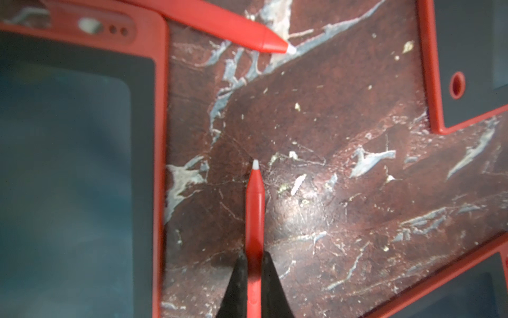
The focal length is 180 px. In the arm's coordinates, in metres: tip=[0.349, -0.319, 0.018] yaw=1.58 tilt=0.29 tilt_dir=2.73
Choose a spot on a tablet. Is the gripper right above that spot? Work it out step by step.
Tablet: pixel (83, 71)
Going straight down, the gripper lands at: (253, 256)
Error right in the picture ≈ -0.065 m
Error up in the picture ≈ 0.086 m
Picture right, in the arm's axes = (cos(yaw), sin(yaw)) = (cos(1.58), sin(1.58)) = (-0.009, 1.000)
Picture up, in the arm's axes = (-sin(yaw), cos(yaw)) = (-1.000, -0.009)
Move = error right × picture right + error up × picture up = -0.065 × (-0.009, 1.000) + 0.086 × (-1.000, -0.009) = (-0.085, -0.066) m
New position = tip + move = (0.349, -0.319) + (-0.085, -0.066) = (0.264, -0.385) m
Length of the move = √((-0.085)² + (-0.066)²) = 0.108 m
Lined up (within 0.02 m)? 0.108 ≥ 0.02, so no
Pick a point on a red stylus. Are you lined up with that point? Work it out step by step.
Red stylus: pixel (196, 13)
Going straight down, the gripper lands at: (253, 256)
Error right in the picture ≈ -0.022 m
Error up in the picture ≈ 0.105 m
Picture right, in the arm's axes = (cos(yaw), sin(yaw)) = (cos(1.58), sin(1.58)) = (-0.009, 1.000)
Picture up, in the arm's axes = (-sin(yaw), cos(yaw)) = (-1.000, -0.009)
Move = error right × picture right + error up × picture up = -0.022 × (-0.009, 1.000) + 0.105 × (-1.000, -0.009) = (-0.105, -0.023) m
New position = tip + move = (0.349, -0.319) + (-0.105, -0.023) = (0.244, -0.342) m
Length of the move = √((-0.105)² + (-0.023)²) = 0.107 m
Lined up (within 0.02 m)? 0.107 ≥ 0.02, so no
